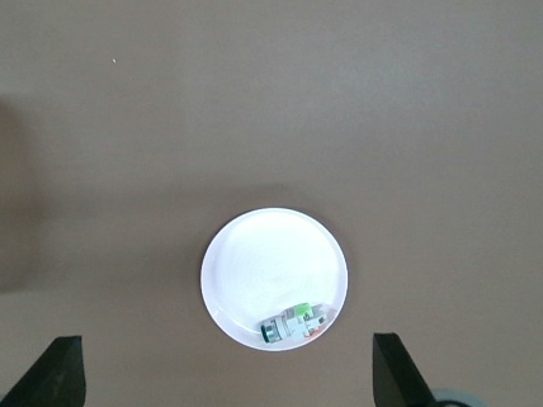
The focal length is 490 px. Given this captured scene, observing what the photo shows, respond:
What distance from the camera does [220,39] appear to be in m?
0.592

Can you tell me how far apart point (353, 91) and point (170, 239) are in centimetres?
29.7

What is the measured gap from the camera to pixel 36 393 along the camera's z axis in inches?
4.74

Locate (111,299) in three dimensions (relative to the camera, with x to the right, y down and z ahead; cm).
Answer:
(-20.9, 12.5, 64.4)

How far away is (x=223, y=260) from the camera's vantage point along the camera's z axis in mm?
631

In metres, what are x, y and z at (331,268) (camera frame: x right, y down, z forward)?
(0.076, 0.081, 0.634)

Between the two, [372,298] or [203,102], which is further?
[372,298]

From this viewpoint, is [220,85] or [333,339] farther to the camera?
[333,339]

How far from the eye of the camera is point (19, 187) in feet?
2.031

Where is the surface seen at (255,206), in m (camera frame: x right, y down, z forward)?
(-0.021, 0.002, 0.627)

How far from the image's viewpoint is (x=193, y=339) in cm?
65.4

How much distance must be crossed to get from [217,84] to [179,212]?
0.169 metres

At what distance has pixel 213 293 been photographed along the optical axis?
2.079 feet

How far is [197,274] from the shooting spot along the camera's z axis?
64.0 centimetres

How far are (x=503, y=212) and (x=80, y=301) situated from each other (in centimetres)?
55.6

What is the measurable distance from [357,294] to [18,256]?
1.448 ft

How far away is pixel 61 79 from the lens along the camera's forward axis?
0.598 meters

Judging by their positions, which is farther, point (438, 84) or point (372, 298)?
point (372, 298)

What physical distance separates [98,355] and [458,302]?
476 mm

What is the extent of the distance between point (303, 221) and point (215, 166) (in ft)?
0.428

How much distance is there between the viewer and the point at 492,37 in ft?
1.952
